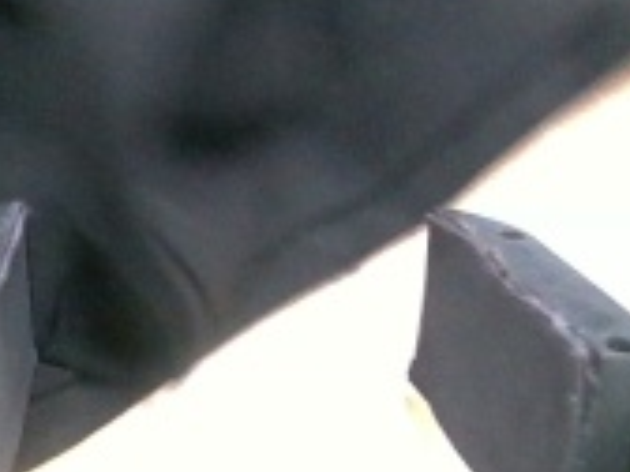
Measured from the camera, pixel (391, 73) sits behind pixel (13, 222) by 79 millimeters.
The distance between the camera and pixel (110, 410) comes out to 126 millimeters.
Measured point to point, pixel (110, 410) and pixel (391, 73) are 88 millimeters apart.
Seen from the camera, pixel (508, 286) lies at a depth of 87 millimeters.
For pixel (455, 372) versus pixel (80, 204), the deeper object is pixel (80, 204).
